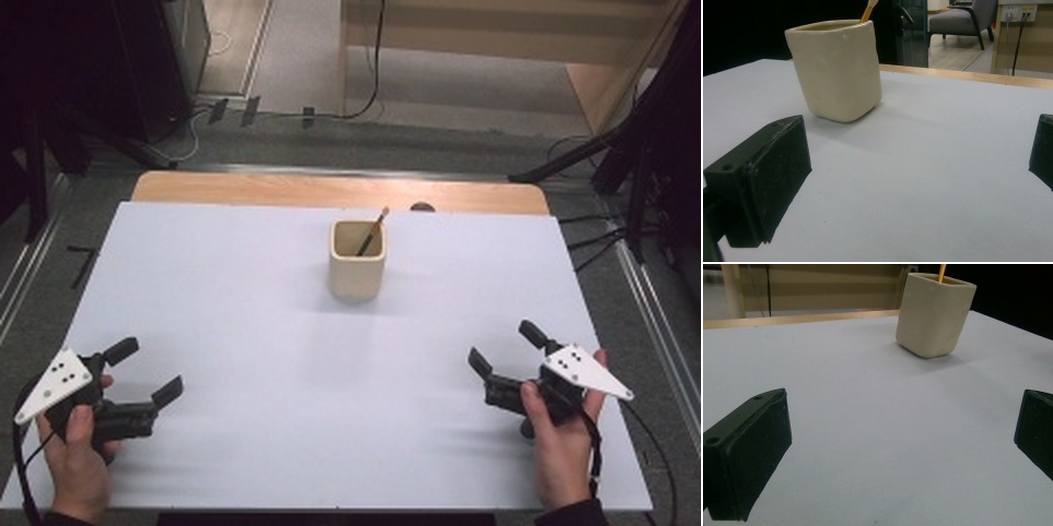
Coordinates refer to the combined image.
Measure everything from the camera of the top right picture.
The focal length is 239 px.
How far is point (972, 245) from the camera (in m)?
0.149
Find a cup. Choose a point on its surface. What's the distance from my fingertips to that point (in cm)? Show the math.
Where the fingertips would meet: pixel (921, 145), depth ≈ 11.2 cm
Cup: pixel (835, 69), depth ≈ 25.1 cm
Ahead = object depth − fingertip depth = 25.1 − 11.2 = 13.9 cm
Right of the fingertips ≈ -8.0 cm
Down from the fingertips ≈ -7.2 cm
Total distance = √(ahead² + right² + down²) = √(13.9² + (-8.0)² + (-7.2)²) = 17.6 cm
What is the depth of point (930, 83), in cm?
38.9
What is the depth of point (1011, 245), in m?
0.147
